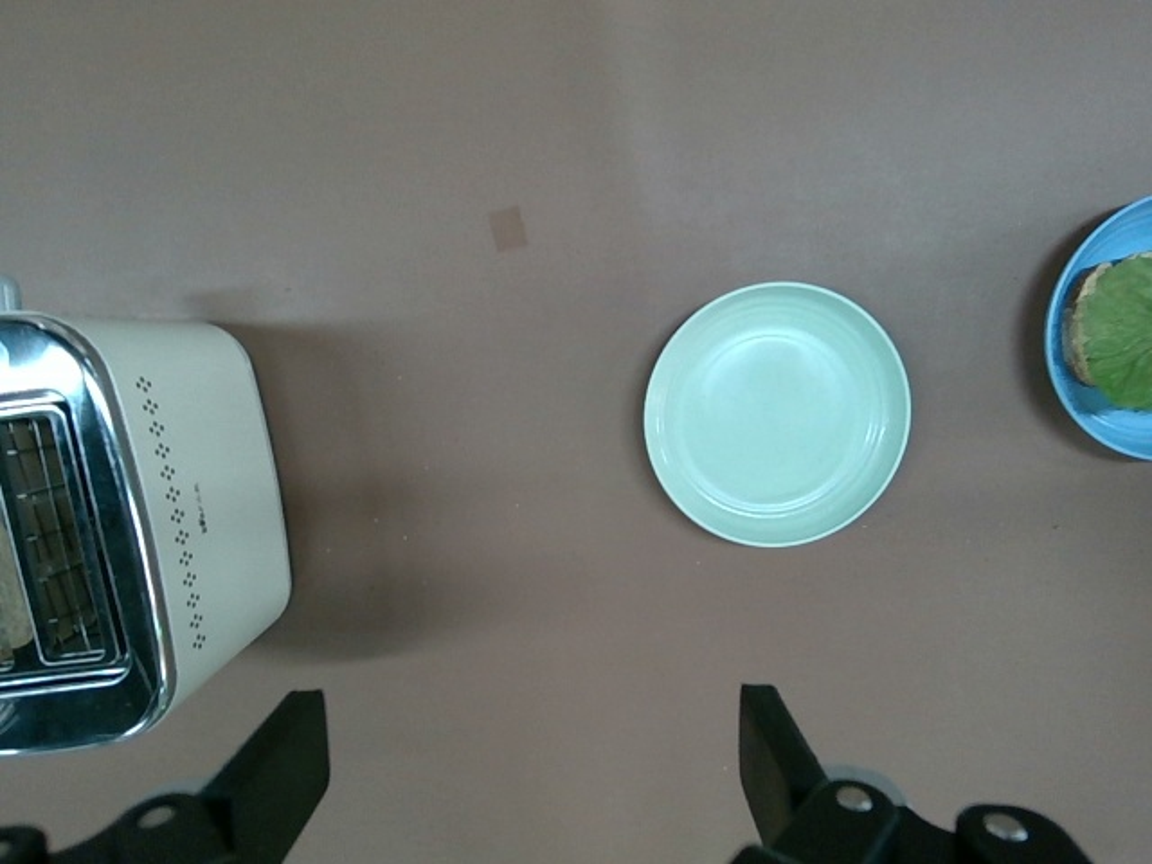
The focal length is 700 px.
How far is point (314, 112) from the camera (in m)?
0.521
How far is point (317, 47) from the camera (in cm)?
51.4
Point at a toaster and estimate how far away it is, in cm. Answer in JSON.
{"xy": [146, 548], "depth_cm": 38.6}
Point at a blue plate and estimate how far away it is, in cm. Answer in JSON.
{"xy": [1122, 431], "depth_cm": 52.6}
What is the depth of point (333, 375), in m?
0.548
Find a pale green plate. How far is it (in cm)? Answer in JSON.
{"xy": [778, 405], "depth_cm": 53.7}
